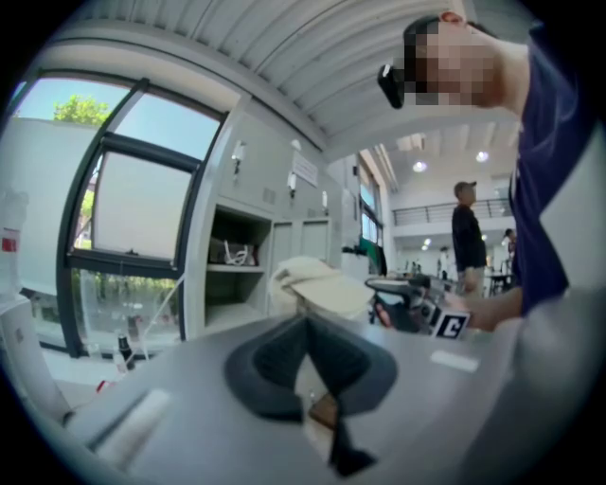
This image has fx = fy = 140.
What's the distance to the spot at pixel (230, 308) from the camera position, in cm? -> I'd estimate 59.3 cm.
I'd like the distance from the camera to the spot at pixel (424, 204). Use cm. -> 444.4 cm or so.
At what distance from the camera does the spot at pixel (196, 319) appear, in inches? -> The depth is 13.7 in.
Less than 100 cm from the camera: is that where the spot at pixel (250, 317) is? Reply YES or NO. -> YES.
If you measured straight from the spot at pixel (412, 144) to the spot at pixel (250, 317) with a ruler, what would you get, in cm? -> The distance is about 582.5 cm.
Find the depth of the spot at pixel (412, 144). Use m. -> It's about 3.382 m away.
